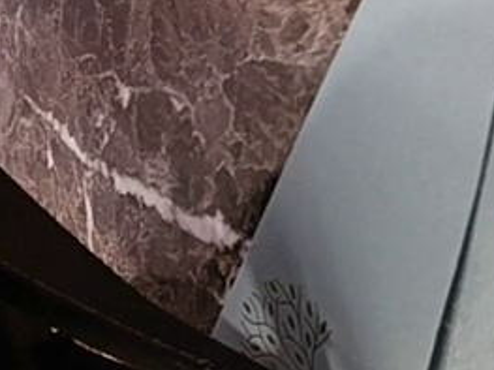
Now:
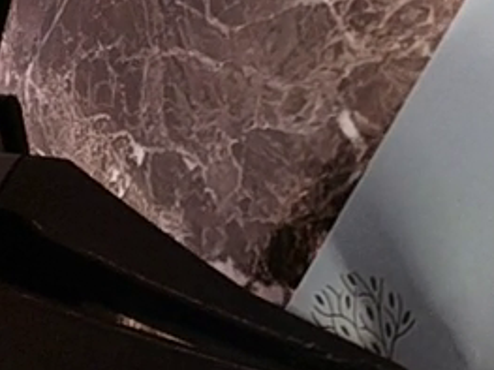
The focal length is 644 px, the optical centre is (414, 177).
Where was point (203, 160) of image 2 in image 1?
[192, 99]
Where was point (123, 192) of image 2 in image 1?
[107, 139]
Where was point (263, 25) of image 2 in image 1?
out of view
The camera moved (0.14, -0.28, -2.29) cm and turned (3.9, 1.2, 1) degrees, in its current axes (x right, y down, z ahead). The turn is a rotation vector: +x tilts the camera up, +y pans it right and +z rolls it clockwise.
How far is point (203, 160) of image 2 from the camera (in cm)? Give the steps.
Match in image 1: (192, 99)
Lens distortion: too large to triangulate
Depth ≈ 16.6 cm
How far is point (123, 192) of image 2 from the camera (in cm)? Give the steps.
Match in image 1: (107, 139)
Lens distortion: too large to triangulate
Depth ≈ 19.7 cm
